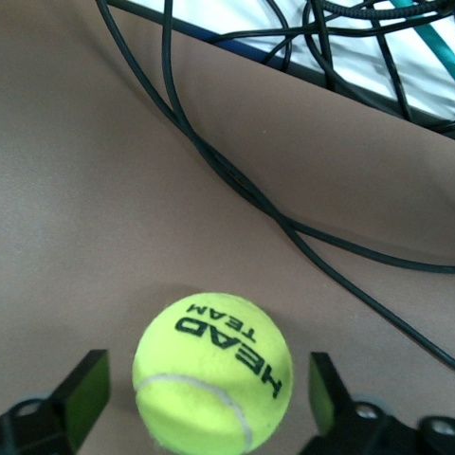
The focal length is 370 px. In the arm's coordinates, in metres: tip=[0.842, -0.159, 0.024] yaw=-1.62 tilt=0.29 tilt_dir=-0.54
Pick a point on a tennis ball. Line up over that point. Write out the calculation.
Tennis ball: at (213, 365)
Going straight down, the gripper lands at: (212, 362)
Gap right in the image ≈ -0.002 m
Gap up in the image ≈ 0.007 m
Image right, in the arm's axes = (cos(yaw), sin(yaw)) = (cos(-1.62), sin(-1.62)) = (-0.049, -0.999)
Image up, in the arm's axes = (-sin(yaw), cos(yaw)) = (0.999, -0.049)
Move = gap right × image right + gap up × image up = -0.002 × (-0.049, -0.999) + 0.007 × (0.999, -0.049) = (0.007, 0.002) m
Goal = tip + move = (0.842, -0.159) + (0.007, 0.002) = (0.849, -0.157) m
Length of the move = √(0.007² + 0.002²) = 0.007 m
Lined up before moving (within 0.02 m)? 0.007 < 0.02, so yes
